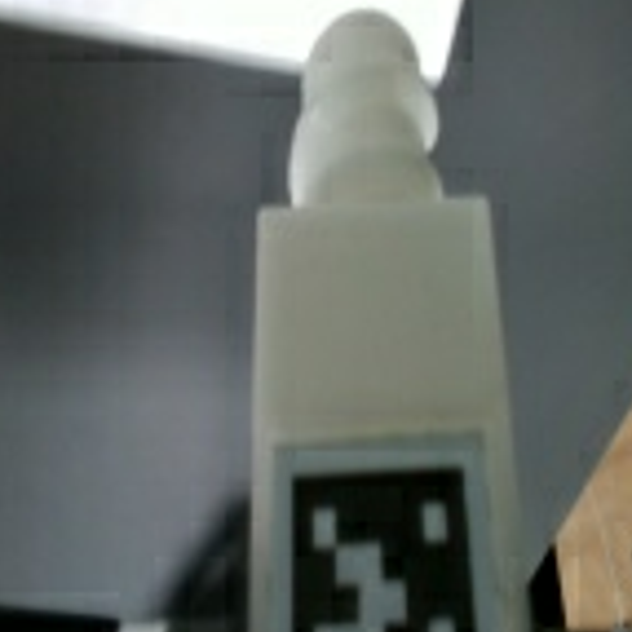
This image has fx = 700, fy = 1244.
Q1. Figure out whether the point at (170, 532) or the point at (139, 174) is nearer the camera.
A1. The point at (139, 174), I think.

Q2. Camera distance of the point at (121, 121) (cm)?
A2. Its depth is about 24.7 cm.

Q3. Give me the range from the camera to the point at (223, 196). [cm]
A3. Looks like 26.7 cm.

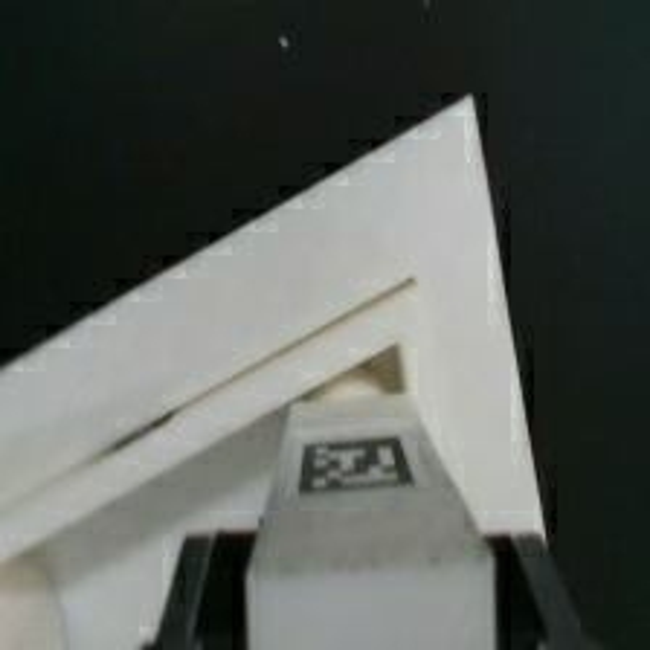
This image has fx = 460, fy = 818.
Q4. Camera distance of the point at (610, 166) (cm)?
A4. Its depth is about 13.7 cm.

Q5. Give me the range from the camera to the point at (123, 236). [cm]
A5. Looks like 15.0 cm.

